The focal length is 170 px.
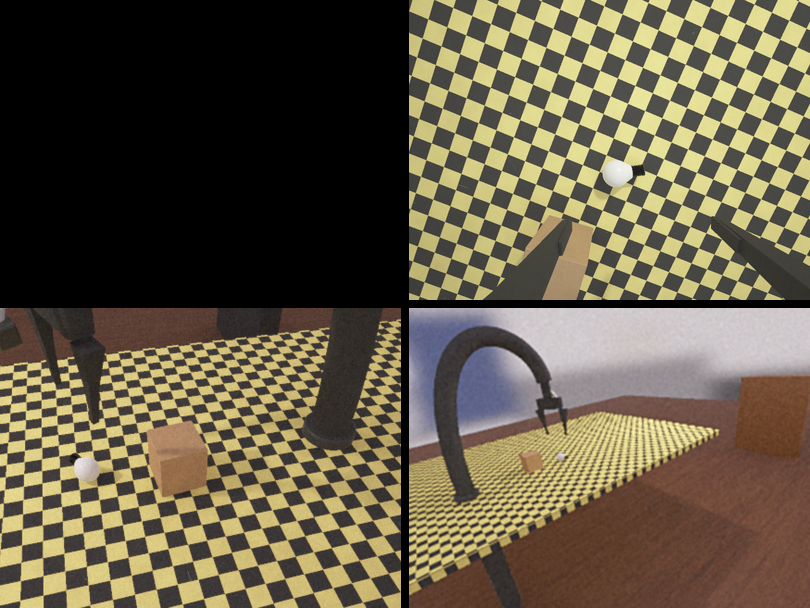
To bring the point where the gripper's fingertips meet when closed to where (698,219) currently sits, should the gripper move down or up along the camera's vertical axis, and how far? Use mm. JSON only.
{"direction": "down", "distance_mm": 53}

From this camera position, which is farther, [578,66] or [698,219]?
[698,219]

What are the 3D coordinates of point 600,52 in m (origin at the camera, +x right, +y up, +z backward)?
(-0.013, 0.137, -0.244)

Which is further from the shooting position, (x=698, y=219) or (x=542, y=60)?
(x=698, y=219)

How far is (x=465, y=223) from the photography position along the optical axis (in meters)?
0.268

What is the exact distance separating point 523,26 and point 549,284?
0.327 meters

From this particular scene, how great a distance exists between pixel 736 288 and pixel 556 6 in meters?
0.505

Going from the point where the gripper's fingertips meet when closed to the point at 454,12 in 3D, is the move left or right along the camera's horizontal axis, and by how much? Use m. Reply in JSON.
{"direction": "left", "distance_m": 0.235}

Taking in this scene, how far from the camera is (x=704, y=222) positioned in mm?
269

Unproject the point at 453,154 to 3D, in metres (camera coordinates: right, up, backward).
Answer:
(-0.230, -0.007, -0.257)

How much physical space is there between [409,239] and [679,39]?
50.1 centimetres

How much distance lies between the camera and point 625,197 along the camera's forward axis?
265 millimetres

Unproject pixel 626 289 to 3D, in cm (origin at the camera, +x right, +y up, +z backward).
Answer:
(2.7, -22.3, -27.9)

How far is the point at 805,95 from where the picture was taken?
251 mm

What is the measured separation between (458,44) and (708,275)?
506 mm

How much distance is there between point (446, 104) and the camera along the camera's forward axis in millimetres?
250

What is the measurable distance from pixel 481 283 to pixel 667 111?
1.290 feet

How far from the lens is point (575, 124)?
9.99 inches

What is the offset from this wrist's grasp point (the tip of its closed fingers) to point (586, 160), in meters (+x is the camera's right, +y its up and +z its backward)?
(-0.057, 0.037, -0.131)

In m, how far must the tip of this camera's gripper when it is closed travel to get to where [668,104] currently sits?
0.183

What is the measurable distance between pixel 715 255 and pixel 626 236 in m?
0.144

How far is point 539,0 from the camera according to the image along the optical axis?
23.8 centimetres

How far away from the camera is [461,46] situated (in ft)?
0.797

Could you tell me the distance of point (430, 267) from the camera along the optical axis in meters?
0.274
